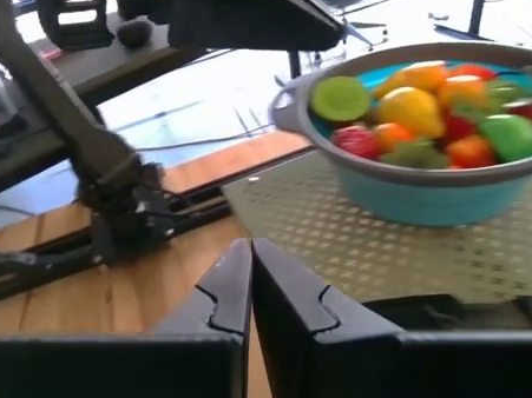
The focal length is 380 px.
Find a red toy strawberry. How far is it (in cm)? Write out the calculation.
Location: (354, 138)
Edge pixels: (334, 132), (379, 147)
Span in the image = sqrt((379 - 334)**2 + (147 - 132)**2) = 47 px
True span ~ 3.3 cm
Depth = focal length * true span / span in the image = 380 * 3.3 / 47 = 26.7 cm
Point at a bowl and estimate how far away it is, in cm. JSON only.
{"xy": [416, 197], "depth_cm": 24.6}
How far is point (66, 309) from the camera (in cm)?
50.9
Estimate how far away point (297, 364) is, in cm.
6.4
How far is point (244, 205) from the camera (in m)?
0.360
